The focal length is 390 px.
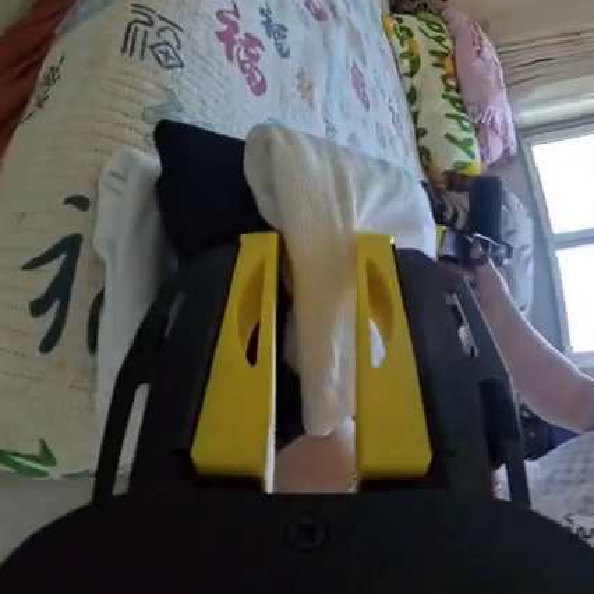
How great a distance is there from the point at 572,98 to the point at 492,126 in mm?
757

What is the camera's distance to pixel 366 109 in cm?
70.7

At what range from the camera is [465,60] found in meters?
1.42

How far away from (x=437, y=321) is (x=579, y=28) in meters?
2.59

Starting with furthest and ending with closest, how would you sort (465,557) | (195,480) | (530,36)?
1. (530,36)
2. (195,480)
3. (465,557)

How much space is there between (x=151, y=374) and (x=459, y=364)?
0.07 metres

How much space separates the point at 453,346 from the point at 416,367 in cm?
1.0

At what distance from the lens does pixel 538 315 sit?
1624 millimetres

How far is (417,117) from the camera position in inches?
55.45

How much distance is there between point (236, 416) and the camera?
74 millimetres

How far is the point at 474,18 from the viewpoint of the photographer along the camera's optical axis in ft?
5.69

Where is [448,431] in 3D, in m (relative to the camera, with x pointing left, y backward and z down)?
(-0.028, -0.068, 0.026)

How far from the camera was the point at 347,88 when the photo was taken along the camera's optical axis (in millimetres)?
616

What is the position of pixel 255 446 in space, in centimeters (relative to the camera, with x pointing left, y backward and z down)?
(0.8, -7.0, 2.8)

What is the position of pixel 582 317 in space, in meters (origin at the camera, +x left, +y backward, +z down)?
(-1.391, -1.623, 0.153)

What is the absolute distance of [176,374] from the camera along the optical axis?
8.0cm

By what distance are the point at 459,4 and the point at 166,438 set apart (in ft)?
8.03

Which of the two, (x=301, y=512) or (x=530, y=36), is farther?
(x=530, y=36)

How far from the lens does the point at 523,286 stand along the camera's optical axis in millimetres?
1329

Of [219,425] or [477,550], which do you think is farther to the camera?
[219,425]

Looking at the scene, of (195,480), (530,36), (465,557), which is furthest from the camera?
(530,36)

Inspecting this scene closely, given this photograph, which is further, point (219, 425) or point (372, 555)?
point (219, 425)

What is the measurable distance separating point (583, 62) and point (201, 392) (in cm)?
253.3
